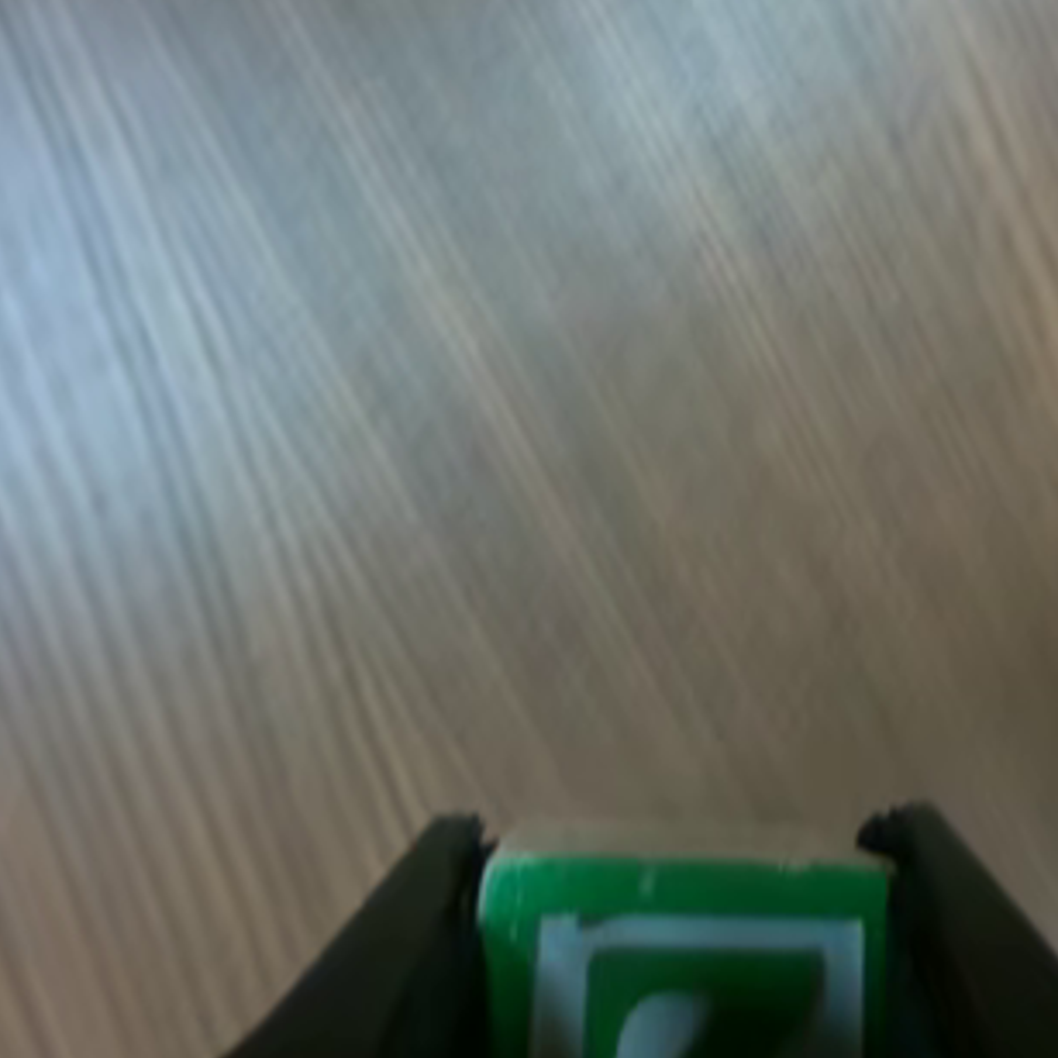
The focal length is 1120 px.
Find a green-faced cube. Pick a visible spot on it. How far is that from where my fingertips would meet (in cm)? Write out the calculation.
Where the fingertips would meet: pixel (683, 877), depth ≈ 9.5 cm
Green-faced cube: pixel (680, 945), depth ≈ 7.5 cm
Ahead = object depth - fingertip depth = 7.5 - 9.5 = -2.0 cm
Right of the fingertips ≈ 0.0 cm
Down from the fingertips ≈ -0.2 cm
Total distance = √(ahead² + right² + down²) = √((-2.0)² + 0.0² + (-0.2)²) = 2.0 cm
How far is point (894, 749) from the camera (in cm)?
18.9
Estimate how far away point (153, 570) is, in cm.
20.1
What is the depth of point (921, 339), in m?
0.18
